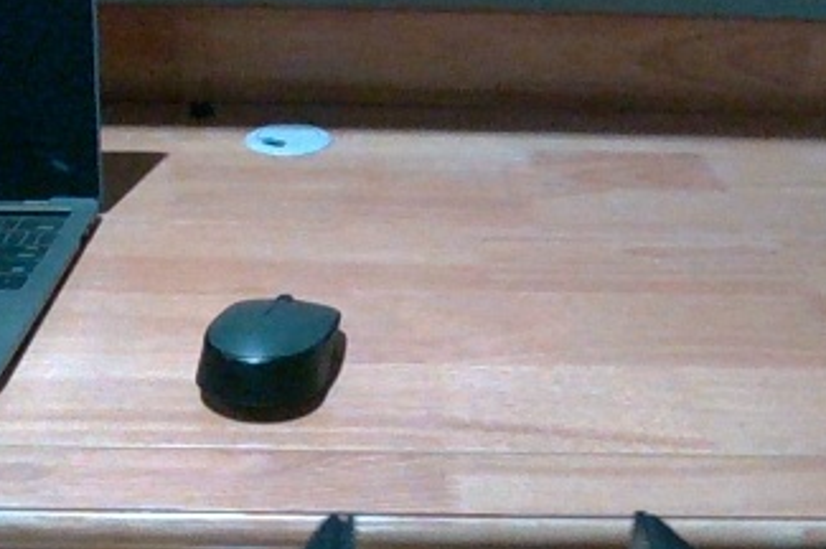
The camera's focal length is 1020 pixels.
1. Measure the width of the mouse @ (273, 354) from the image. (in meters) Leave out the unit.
0.062
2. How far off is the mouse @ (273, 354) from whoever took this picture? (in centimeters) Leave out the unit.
44.6
